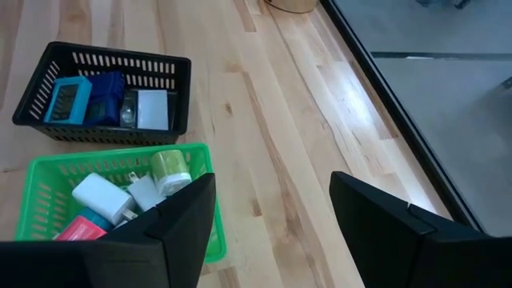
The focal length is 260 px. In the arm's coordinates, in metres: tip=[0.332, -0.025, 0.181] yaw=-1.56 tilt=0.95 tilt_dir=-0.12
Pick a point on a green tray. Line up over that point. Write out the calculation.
Green tray: pixel (48, 180)
Where the gripper would land: (229, 260)
Gap right in the picture ≈ -0.171 m
Gap up in the picture ≈ 0.052 m
Picture right, in the arm's axes = (cos(yaw), sin(yaw)) = (cos(-1.56), sin(-1.56)) = (0.011, -1.000)
Picture up, in the arm's axes = (-sin(yaw), cos(yaw)) = (1.000, 0.011)
Move = gap right · picture right + gap up · picture up = -0.171 · (0.011, -1.000) + 0.052 · (1.000, 0.011) = (0.050, 0.172) m
New position = tip + move = (0.332, -0.025) + (0.050, 0.172) = (0.382, 0.147) m
Length of the move = √(0.050² + 0.172²) = 0.179 m
Lined up before the move (within 0.02 m)? 0.179 ≥ 0.02, so no
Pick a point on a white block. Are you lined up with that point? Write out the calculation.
White block: pixel (152, 108)
Where the gripper would land: (229, 260)
Gap right in the picture ≈ -0.108 m
Gap up in the picture ≈ 0.163 m
Picture right, in the arm's axes = (cos(yaw), sin(yaw)) = (cos(-1.56), sin(-1.56)) = (0.011, -1.000)
Picture up, in the arm's axes = (-sin(yaw), cos(yaw)) = (1.000, 0.011)
Move = gap right · picture right + gap up · picture up = -0.108 · (0.011, -1.000) + 0.163 · (1.000, 0.011) = (0.162, 0.110) m
New position = tip + move = (0.332, -0.025) + (0.162, 0.110) = (0.494, 0.085) m
Length of the move = √(0.162² + 0.110²) = 0.196 m
Lined up (within 0.02 m)? 0.196 ≥ 0.02, so no
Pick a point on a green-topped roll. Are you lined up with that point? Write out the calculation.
Green-topped roll: pixel (170, 167)
Where the gripper would land: (229, 260)
Gap right in the picture ≈ -0.066 m
Gap up in the picture ≈ 0.066 m
Picture right, in the arm's axes = (cos(yaw), sin(yaw)) = (cos(-1.56), sin(-1.56)) = (0.011, -1.000)
Picture up, in the arm's axes = (-sin(yaw), cos(yaw)) = (1.000, 0.011)
Move = gap right · picture right + gap up · picture up = -0.066 · (0.011, -1.000) + 0.066 · (1.000, 0.011) = (0.065, 0.067) m
New position = tip + move = (0.332, -0.025) + (0.065, 0.067) = (0.397, 0.042) m
Length of the move = √(0.065² + 0.067²) = 0.093 m
Lined up (within 0.02 m)? 0.093 ≥ 0.02, so no
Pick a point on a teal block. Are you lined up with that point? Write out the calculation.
Teal block: pixel (69, 98)
Where the gripper would land: (229, 260)
Gap right in the picture ≈ -0.189 m
Gap up in the picture ≈ 0.147 m
Picture right, in the arm's axes = (cos(yaw), sin(yaw)) = (cos(-1.56), sin(-1.56)) = (0.011, -1.000)
Picture up, in the arm's axes = (-sin(yaw), cos(yaw)) = (1.000, 0.011)
Move = gap right · picture right + gap up · picture up = -0.189 · (0.011, -1.000) + 0.147 · (1.000, 0.011) = (0.145, 0.191) m
New position = tip + move = (0.332, -0.025) + (0.145, 0.191) = (0.477, 0.166) m
Length of the move = √(0.145² + 0.191²) = 0.240 m
Lined up (within 0.02 m)? 0.240 ≥ 0.02, so no
